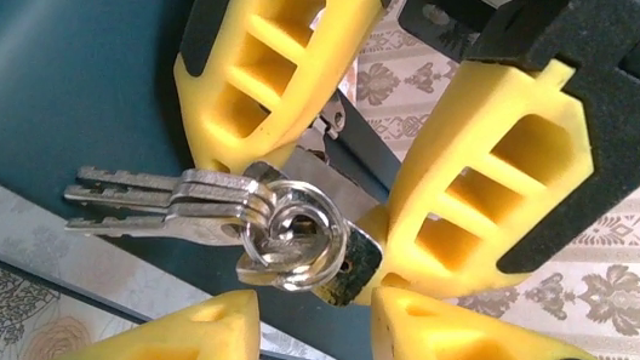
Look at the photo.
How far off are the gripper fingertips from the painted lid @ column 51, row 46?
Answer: 0.069 m
